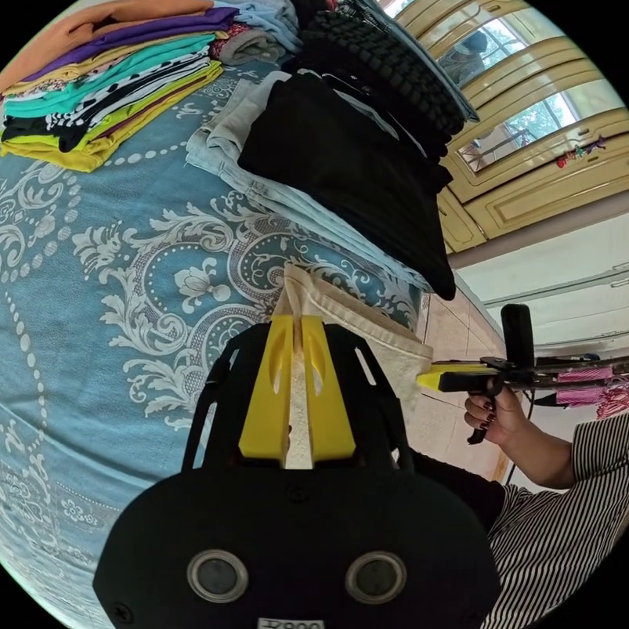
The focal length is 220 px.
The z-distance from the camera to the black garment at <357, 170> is 330 millimetres.
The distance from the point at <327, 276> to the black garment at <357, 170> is 193 millimetres.
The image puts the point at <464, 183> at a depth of 1130 millimetres.
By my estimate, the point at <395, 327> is 408 millimetres from the camera.
